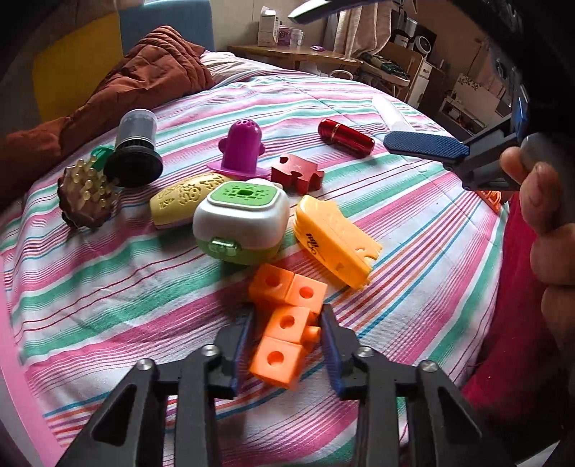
Query: How far into the scene is the yellow clip, counting from the camera, in millimeters? Roughly is fine.
Result: Depth: 131 mm.
Query: How far into the scene is the dark cylinder, counting from the camera, in millimeters? Roughly is fine.
Result: Depth: 133 mm.
Query: How far into the scene is the purple cap, counting from the camera, in millimeters? Roughly is fine.
Result: Depth: 168 mm.
Query: How far into the scene is the striped bedspread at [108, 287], counting from the camera, in millimeters? Roughly is fine.
Result: Depth: 119 mm.
Query: How far into the scene is the green-and-white box, counting from the camera, in millimeters? Roughly is fine.
Result: Depth: 105 mm.
Query: How far into the scene is the red capsule, counting from the camera, in millimeters? Roughly is fine.
Result: Depth: 232 mm.
Query: Before I do anything, I need to know how wide the yellow clip is. I need it in millimeters. Roughly is fine.
Result: That'd be about 34 mm.
